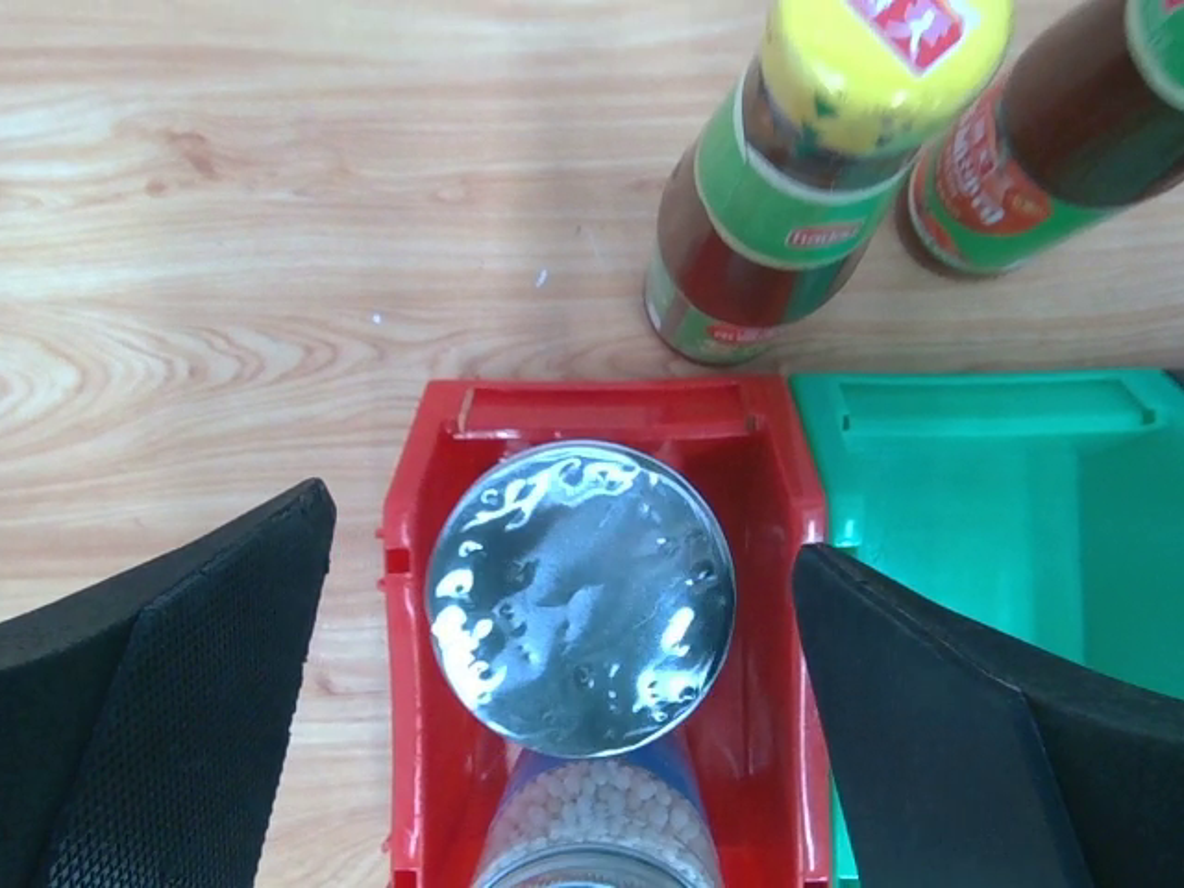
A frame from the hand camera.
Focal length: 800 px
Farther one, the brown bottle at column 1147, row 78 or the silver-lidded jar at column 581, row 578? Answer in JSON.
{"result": "brown bottle"}
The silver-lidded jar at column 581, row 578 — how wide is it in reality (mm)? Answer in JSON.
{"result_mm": 56}
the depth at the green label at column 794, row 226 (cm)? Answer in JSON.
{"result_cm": 15.3}
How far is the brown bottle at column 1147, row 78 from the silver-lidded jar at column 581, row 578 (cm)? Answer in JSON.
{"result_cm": 16.0}
